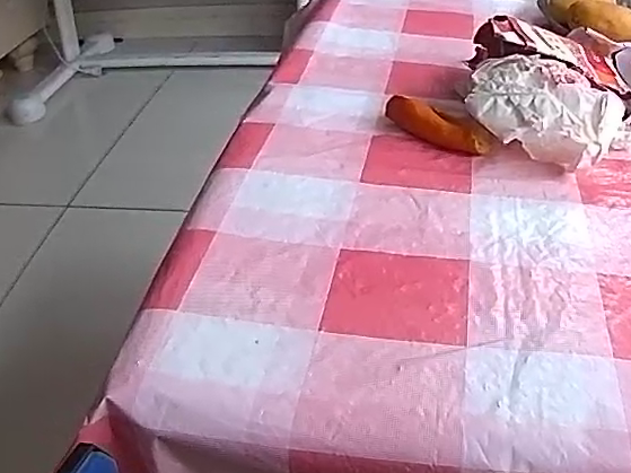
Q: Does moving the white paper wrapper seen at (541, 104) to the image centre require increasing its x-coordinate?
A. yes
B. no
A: B. no
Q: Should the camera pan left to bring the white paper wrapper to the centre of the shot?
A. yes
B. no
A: B. no
